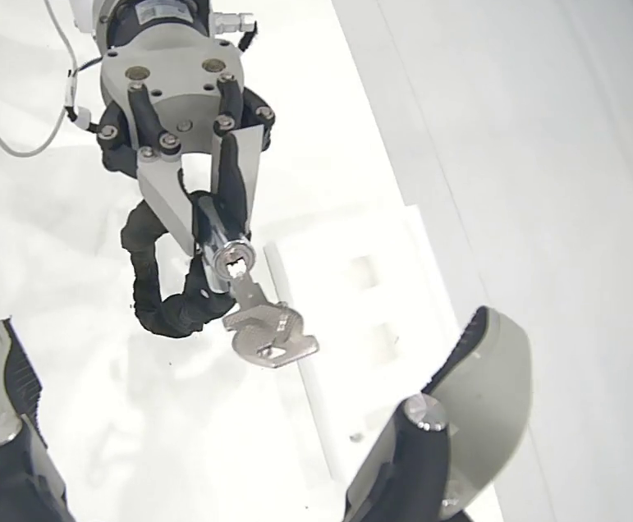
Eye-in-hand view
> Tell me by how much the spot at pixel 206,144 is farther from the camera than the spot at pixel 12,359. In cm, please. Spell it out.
thirteen centimetres
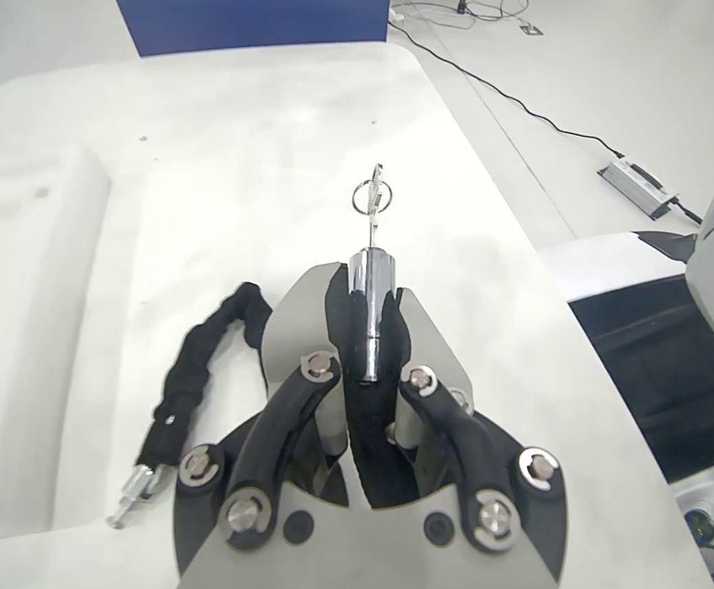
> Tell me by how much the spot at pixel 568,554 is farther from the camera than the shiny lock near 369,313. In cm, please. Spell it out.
six centimetres
